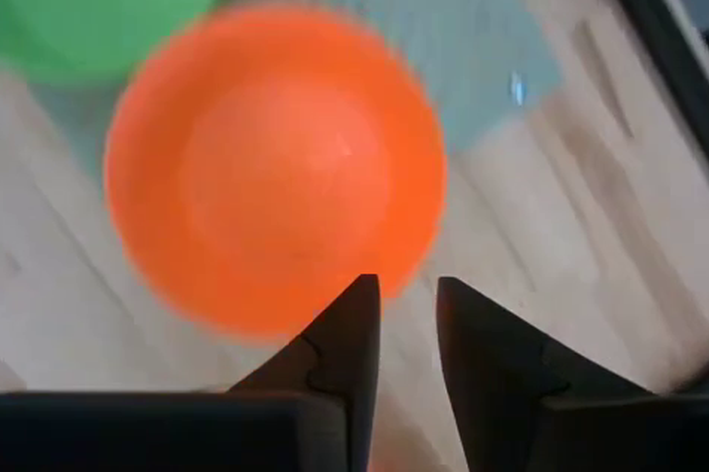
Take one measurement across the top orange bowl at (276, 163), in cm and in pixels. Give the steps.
True size ~ 12.0 cm
Edges: (116, 227), (430, 106)
Size in the image = sqrt((430 - 116)**2 + (227 - 106)**2) = 337 px
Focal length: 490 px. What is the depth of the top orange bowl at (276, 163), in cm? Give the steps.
Depth = focal length * true size / size in the image = 490 * 12.0 / 337 = 17.4 cm
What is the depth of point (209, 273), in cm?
18.5
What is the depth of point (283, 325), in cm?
18.3
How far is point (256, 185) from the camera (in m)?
0.192
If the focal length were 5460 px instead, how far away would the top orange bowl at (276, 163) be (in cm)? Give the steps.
Depth = focal length * true size / size in the image = 5460 * 12.0 / 337 = 194.4 cm
